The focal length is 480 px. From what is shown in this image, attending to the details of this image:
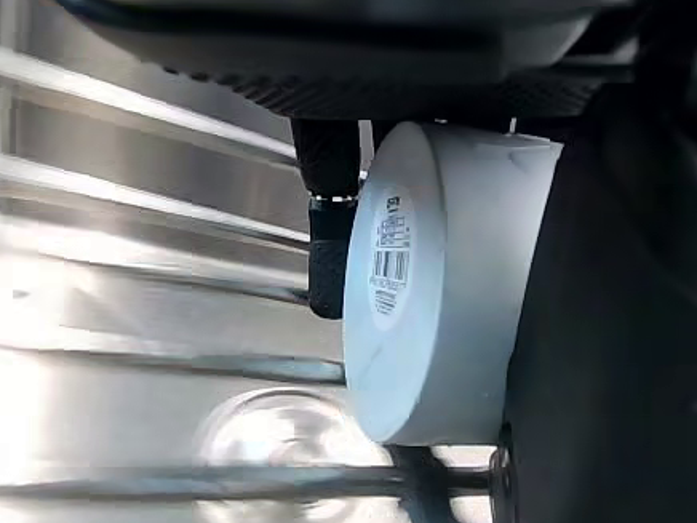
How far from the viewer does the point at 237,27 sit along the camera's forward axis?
0.050m

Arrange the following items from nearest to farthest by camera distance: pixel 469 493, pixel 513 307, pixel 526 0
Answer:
1. pixel 526 0
2. pixel 513 307
3. pixel 469 493

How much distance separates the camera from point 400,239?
0.084 meters

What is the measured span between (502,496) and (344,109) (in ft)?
0.220

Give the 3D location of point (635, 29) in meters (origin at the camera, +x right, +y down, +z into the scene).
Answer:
(0.030, -0.024, 0.046)

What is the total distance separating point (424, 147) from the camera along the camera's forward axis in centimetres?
8.0

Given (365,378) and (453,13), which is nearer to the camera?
(453,13)

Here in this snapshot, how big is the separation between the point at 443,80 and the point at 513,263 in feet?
0.091

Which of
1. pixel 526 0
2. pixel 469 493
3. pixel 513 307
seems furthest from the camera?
pixel 469 493

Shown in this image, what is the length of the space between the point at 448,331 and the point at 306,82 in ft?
0.131

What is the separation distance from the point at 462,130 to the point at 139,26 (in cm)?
5.1

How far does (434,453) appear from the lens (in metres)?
0.090

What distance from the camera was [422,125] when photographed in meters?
0.084

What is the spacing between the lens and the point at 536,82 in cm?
6.2

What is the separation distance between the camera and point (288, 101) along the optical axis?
7.6 cm

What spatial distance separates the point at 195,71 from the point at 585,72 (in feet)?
0.157

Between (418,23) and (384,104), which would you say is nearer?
(418,23)

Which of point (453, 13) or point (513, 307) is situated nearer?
point (453, 13)

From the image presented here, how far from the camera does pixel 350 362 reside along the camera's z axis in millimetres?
102

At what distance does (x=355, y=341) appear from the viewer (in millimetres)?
100

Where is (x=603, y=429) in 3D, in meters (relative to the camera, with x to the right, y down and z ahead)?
(0.029, 0.019, 0.051)

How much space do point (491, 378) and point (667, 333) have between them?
30mm

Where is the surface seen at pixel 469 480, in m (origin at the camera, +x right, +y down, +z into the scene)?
(0.023, 0.042, 0.090)
